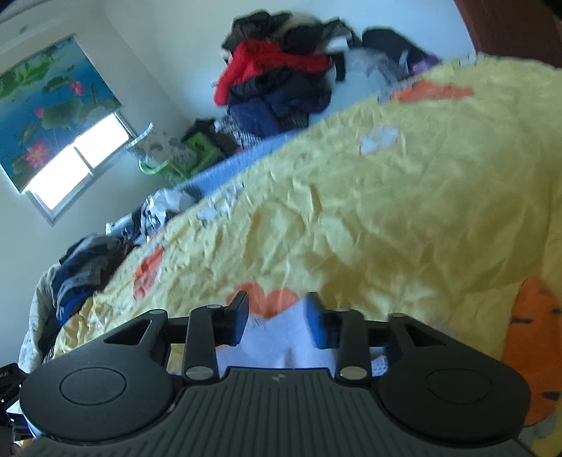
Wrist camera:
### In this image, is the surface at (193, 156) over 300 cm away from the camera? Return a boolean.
False

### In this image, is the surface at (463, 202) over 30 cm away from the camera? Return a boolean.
False

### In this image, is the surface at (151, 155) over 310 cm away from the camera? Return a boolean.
False

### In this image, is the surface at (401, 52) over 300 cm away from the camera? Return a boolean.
False

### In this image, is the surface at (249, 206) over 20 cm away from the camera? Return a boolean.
True

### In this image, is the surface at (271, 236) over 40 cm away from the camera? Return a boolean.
False

